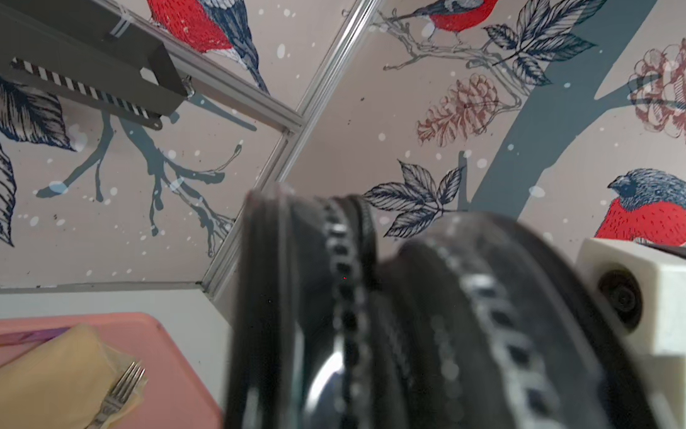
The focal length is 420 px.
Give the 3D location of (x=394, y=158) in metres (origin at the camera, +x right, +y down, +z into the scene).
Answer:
(0.105, -0.109, 0.853)

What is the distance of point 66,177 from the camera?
0.668m

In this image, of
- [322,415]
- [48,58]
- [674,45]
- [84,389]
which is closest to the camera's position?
[322,415]

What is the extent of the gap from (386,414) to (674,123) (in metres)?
0.770

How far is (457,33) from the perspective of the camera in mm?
814

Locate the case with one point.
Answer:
(401, 398)

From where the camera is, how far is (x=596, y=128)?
68.1 cm

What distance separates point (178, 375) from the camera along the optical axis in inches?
27.35

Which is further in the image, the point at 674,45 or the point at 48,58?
the point at 674,45

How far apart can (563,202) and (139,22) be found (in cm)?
71.0

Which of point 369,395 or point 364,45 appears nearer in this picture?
point 369,395

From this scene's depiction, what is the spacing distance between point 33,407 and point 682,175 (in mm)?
905

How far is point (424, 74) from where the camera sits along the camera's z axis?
0.839 m

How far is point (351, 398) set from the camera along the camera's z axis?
2.58 inches

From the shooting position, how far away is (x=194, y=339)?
0.800 meters

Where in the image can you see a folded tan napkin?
(8, 417)

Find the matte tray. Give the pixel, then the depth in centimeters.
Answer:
[165,398], 64.2 centimeters

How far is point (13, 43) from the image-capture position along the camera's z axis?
388mm

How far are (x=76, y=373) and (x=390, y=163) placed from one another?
1.970ft

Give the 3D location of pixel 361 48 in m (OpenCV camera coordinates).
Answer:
(0.042, -0.350, 0.924)
